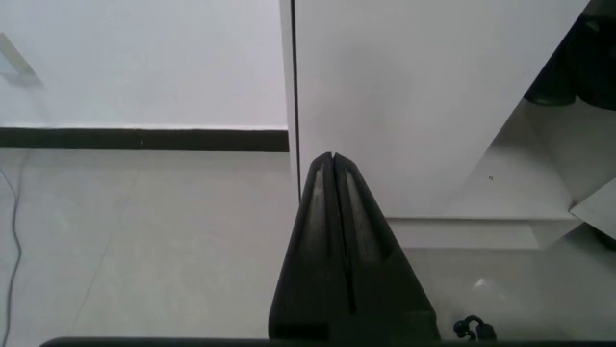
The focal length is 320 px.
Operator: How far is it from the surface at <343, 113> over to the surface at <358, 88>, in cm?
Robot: Roughly 3.3 centimetres.
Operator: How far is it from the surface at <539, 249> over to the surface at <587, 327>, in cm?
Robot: Roughly 13.9 centimetres.
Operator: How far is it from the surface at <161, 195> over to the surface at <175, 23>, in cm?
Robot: Roughly 33.5 centimetres.
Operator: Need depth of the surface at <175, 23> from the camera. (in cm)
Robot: The camera is 49.7 centimetres from the surface at <175, 23>.
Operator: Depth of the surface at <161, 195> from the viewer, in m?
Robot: 0.654 metres from the camera.
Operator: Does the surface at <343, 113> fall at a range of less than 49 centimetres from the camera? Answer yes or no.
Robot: yes
